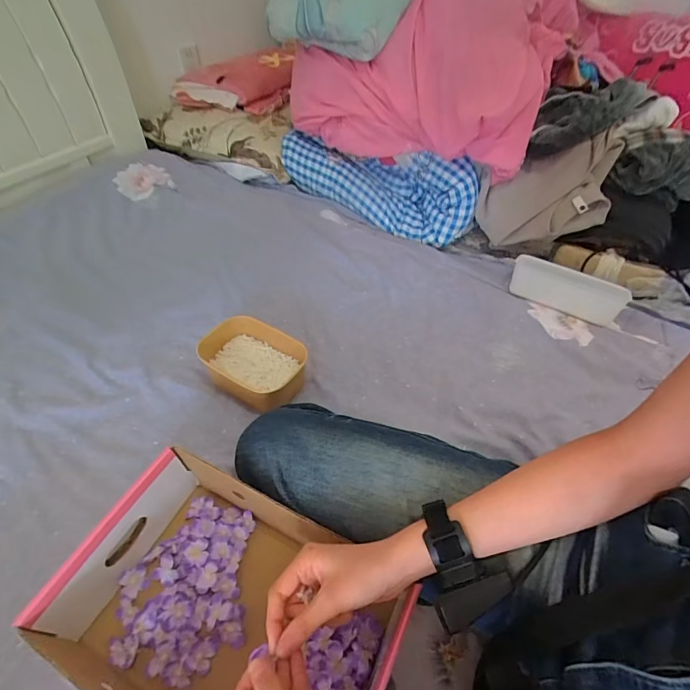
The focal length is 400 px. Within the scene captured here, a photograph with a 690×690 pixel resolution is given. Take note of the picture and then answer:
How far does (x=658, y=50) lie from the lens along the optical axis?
3.718 feet

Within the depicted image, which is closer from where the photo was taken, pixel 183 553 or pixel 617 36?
pixel 183 553

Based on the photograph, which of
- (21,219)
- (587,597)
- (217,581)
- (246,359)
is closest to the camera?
(587,597)

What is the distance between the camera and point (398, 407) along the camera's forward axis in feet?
2.079

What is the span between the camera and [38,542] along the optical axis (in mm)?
503

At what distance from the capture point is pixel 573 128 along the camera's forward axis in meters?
0.809

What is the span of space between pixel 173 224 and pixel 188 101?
0.576 metres

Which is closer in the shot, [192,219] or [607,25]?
[192,219]

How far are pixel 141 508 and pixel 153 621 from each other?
13.6 cm

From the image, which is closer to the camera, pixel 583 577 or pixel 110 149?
pixel 583 577

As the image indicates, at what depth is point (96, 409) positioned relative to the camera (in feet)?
2.057

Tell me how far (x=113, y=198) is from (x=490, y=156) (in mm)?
922

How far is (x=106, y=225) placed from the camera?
0.926 m

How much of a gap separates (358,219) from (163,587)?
2.885 feet

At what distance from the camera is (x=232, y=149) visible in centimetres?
118.9

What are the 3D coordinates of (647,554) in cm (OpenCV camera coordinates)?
(23.5, 16.3, 31.2)

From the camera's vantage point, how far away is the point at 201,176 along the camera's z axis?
1.153m

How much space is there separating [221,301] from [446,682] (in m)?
0.671

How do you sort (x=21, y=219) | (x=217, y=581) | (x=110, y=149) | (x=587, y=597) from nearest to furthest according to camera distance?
(x=587, y=597) → (x=217, y=581) → (x=21, y=219) → (x=110, y=149)

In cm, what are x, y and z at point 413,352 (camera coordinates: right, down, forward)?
(12.3, 1.3, 72.3)

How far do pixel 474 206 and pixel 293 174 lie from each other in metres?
0.507

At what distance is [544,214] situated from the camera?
35.27 inches

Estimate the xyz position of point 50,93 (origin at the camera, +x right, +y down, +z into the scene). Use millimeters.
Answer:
(-692, -589, 942)
